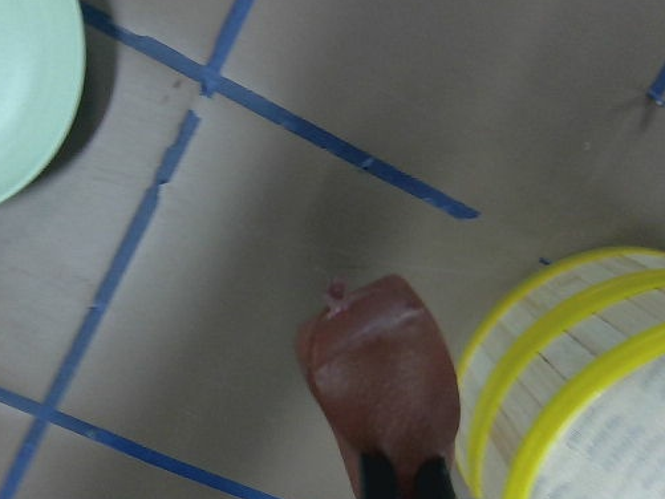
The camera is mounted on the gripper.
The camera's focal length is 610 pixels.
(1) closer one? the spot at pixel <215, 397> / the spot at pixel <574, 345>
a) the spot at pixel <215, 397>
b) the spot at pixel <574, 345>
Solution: b
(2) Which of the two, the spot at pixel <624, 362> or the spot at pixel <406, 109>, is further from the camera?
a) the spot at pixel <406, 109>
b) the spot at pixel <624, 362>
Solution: a
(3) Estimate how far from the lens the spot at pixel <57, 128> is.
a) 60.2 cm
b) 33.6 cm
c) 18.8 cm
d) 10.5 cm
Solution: b
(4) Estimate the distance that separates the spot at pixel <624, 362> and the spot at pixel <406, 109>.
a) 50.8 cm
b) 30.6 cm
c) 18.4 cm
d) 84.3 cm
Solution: c
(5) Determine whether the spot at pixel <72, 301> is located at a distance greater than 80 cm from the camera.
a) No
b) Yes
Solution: a
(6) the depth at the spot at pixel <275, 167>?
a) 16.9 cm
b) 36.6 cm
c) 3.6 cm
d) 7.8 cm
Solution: b
